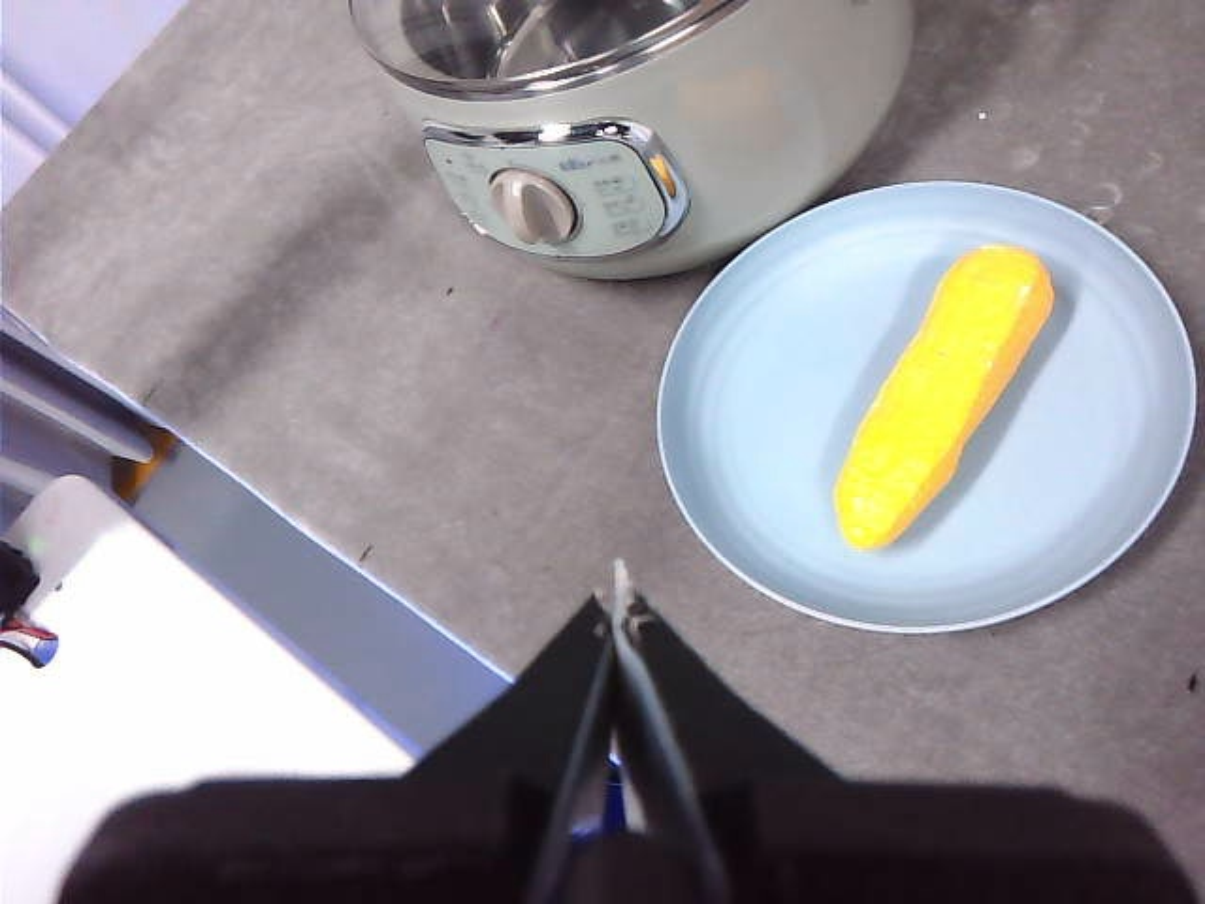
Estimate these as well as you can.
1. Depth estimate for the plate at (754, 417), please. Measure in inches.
Estimated at 14.7 in.
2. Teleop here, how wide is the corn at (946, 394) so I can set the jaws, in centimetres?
About 3.7 cm, judging by the image.
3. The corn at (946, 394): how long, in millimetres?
Approximately 132 mm.
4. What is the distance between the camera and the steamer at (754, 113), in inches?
Somewhere near 13.3 in.
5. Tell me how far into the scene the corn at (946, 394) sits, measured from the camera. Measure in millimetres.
About 313 mm from the camera.
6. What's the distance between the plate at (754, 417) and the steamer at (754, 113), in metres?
Best guess: 0.125 m.
